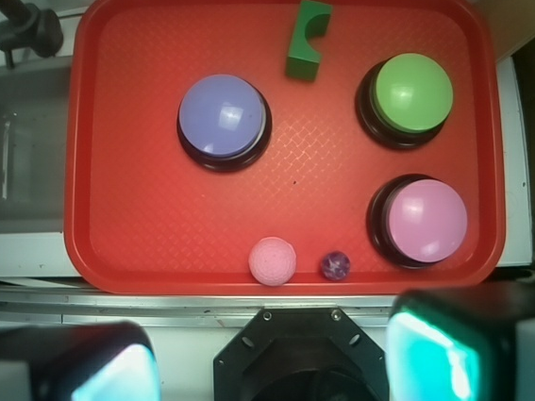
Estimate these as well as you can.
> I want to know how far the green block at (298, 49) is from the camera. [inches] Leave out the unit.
10.7
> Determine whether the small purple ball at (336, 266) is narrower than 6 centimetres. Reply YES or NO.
YES
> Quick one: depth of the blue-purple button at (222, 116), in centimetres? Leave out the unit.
25.6
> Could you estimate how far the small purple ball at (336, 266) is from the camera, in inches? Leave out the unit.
10.8
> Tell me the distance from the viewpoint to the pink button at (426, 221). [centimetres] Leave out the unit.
25.5
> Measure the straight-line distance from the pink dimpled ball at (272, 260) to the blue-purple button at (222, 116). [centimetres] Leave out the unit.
12.7
